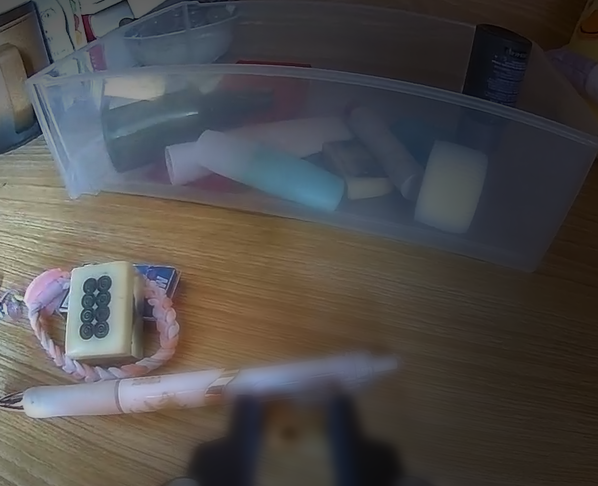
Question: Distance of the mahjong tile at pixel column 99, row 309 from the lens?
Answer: roughly 5.2 inches

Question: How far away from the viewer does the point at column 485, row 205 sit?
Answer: roughly 6.1 inches

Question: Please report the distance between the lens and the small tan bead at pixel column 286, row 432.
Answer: roughly 4.7 inches

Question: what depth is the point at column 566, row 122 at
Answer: roughly 6.1 inches

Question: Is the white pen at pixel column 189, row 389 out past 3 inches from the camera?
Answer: yes

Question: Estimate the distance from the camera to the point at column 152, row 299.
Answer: roughly 5.8 inches

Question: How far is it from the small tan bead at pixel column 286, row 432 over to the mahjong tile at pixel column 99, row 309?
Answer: roughly 3.0 inches

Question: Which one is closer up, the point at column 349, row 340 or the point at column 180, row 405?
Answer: the point at column 180, row 405

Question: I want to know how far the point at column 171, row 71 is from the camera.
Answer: roughly 6.0 inches

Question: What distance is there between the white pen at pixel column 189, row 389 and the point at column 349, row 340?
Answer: roughly 2.3 inches

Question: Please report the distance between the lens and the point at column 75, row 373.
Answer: roughly 5.1 inches

